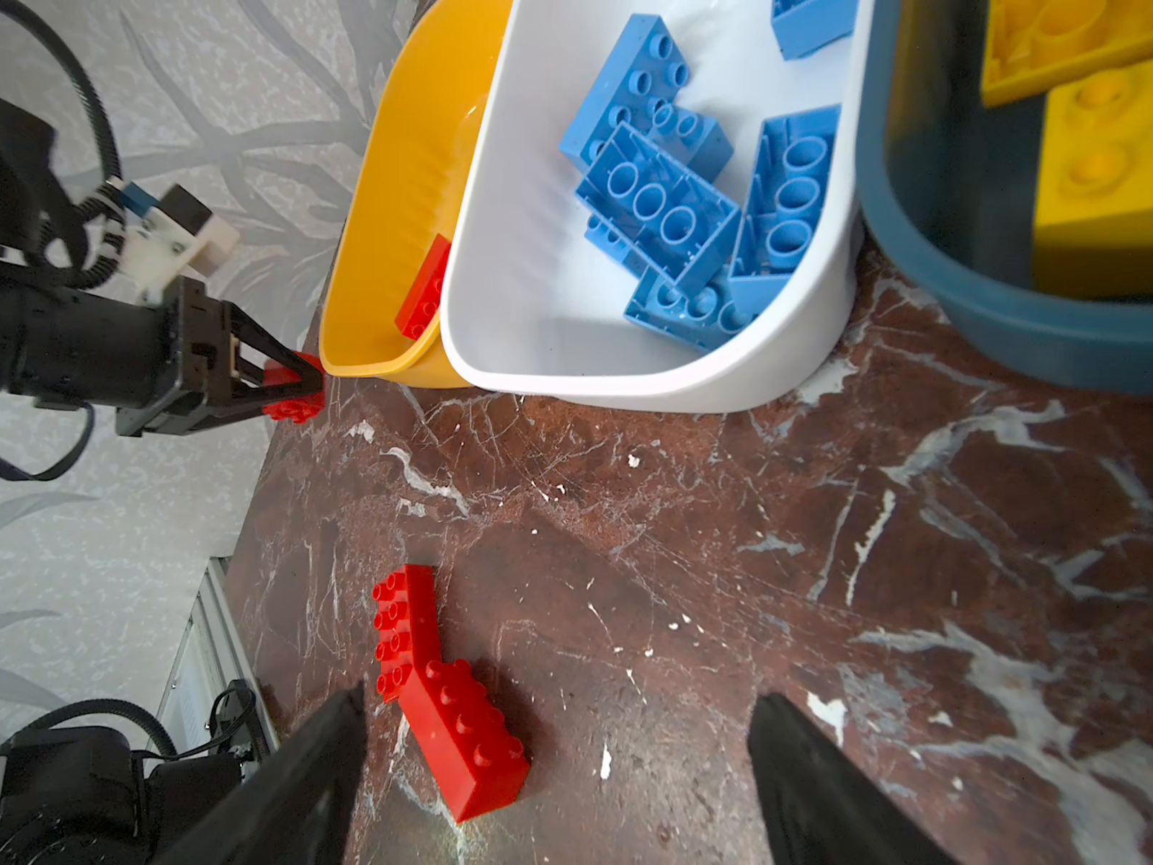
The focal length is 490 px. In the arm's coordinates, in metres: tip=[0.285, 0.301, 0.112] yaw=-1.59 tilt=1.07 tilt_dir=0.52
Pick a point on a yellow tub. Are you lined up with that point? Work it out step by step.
Yellow tub: at (406, 205)
Where the gripper would land if lowered vertically: (751, 681)
Error right in the picture ≈ -0.197 m
Error up in the picture ≈ 0.302 m
Picture right, in the arm's axes = (cos(yaw), sin(yaw)) = (cos(-1.59), sin(-1.59)) = (-0.019, -1.000)
Picture up, in the arm's axes = (-sin(yaw), cos(yaw)) = (1.000, -0.019)
Move = error right * picture right + error up * picture up = -0.197 * (-0.019, -1.000) + 0.302 * (1.000, -0.019) = (0.306, 0.191) m
Target = tip + move = (0.285, 0.301) + (0.306, 0.191) = (0.591, 0.492) m
Distance to move = sqrt(0.306^2 + 0.191^2) = 0.361 m
Lined up (within 0.02 m)? 0.361 >= 0.02, so no
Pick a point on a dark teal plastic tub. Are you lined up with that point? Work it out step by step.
Dark teal plastic tub: at (945, 157)
Where the gripper would land if lowered vertically: (751, 681)
Error right in the picture ≈ 0.087 m
Error up in the picture ≈ 0.133 m
Picture right, in the arm's axes = (cos(yaw), sin(yaw)) = (cos(-1.59), sin(-1.59)) = (-0.019, -1.000)
Picture up, in the arm's axes = (-sin(yaw), cos(yaw)) = (1.000, -0.019)
Move = error right * picture right + error up * picture up = 0.087 * (-0.019, -1.000) + 0.133 * (1.000, -0.019) = (0.131, -0.090) m
Target = tip + move = (0.285, 0.301) + (0.131, -0.090) = (0.416, 0.211) m
Distance to move = sqrt(0.131^2 + (-0.090)^2) = 0.159 m
Lined up (within 0.02 m)? 0.159 >= 0.02, so no
